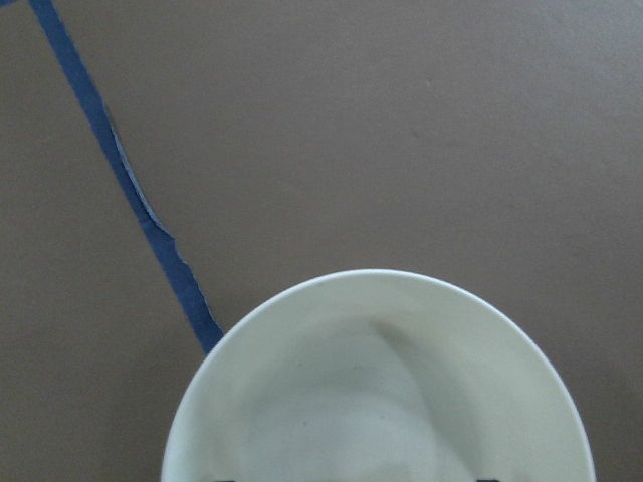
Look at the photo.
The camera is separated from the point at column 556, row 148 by 21 centimeters.
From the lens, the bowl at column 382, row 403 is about 18 centimeters away.
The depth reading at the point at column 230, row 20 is 22 centimeters.
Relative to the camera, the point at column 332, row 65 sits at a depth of 21 centimeters.
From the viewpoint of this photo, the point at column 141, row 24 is 21 centimeters away.
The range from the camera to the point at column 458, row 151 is 21 centimeters.
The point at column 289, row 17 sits 22 centimeters from the camera.
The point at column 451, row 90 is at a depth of 21 centimeters.
